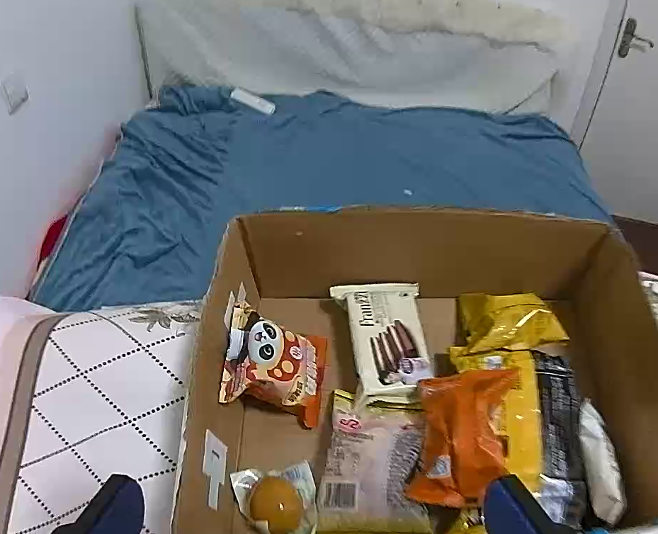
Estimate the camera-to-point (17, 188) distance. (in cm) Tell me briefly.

It's roughly 79.8 cm from the lens.

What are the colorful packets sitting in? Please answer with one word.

Box

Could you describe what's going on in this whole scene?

An open cardboard box holding several colorful packaged items sits in the foreground of a bedroom. Behind it is a bed with a rumpled blue cover and a pale, draped headboard area. There is a white wall on the left and part of a white door on the right.

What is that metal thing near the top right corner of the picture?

It is a door handle on a white door.

